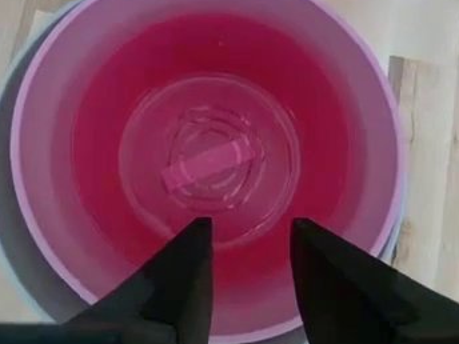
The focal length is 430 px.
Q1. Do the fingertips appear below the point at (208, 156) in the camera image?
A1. Yes.

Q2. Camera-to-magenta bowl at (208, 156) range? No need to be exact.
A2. Somewhere near 23 centimeters.

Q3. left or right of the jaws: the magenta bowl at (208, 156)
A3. Left, I think.

